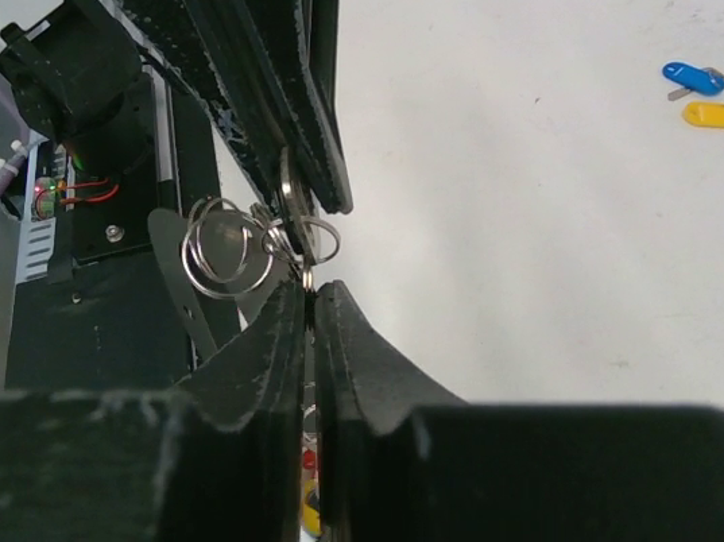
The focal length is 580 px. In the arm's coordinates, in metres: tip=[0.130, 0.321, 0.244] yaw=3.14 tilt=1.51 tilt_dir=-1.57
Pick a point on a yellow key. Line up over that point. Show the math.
Yellow key: pixel (709, 116)
Spot straight below the gripper: (364, 485)
Offset right in the picture ≈ 0.285 m
Offset up in the picture ≈ 0.259 m
Picture right, in the arm's axes = (cos(yaw), sin(yaw)) = (cos(3.14), sin(3.14)) = (-1.000, 0.002)
Picture up, in the arm's axes = (-sin(yaw), cos(yaw)) = (-0.002, -1.000)
Move = offset right × picture right + offset up × picture up = 0.285 × (-1.000, 0.002) + 0.259 × (-0.002, -1.000) = (-0.286, -0.258) m
New position = tip + move = (0.130, 0.321) + (-0.286, -0.258) = (-0.156, 0.063) m
Length of the move = √((-0.286)² + (-0.258)²) = 0.385 m
Already lined up (within 0.02 m)? 0.385 ≥ 0.02, so no
